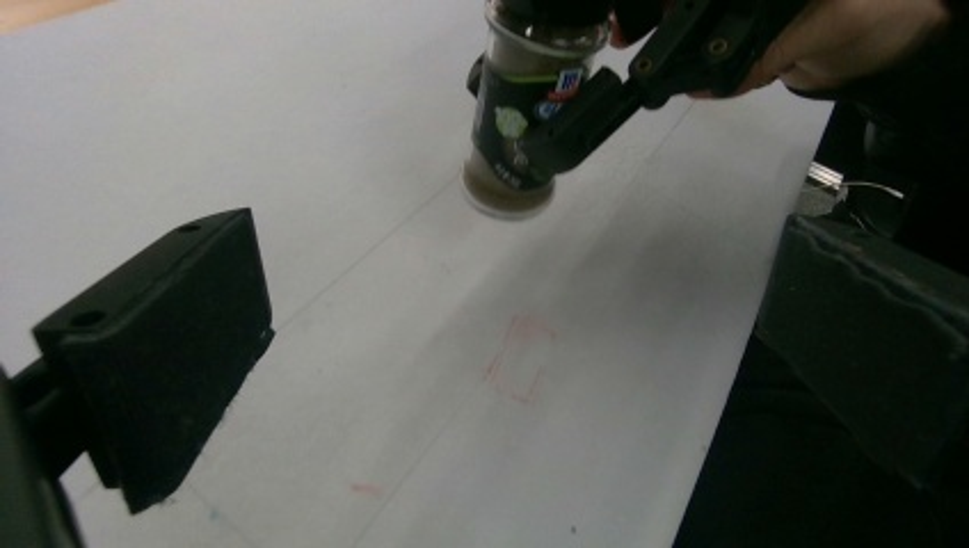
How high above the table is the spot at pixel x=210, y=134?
Relative to the table, the height of the spot at pixel x=210, y=134 is 0.0 cm.
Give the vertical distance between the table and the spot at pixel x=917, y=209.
Measured up from the table, the spot at pixel x=917, y=209 is at 2.0 cm.
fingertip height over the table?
To bring its tips level with the table, the hand must descend 14.0 cm.
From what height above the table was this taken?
The camera is 22.3 cm above the table.
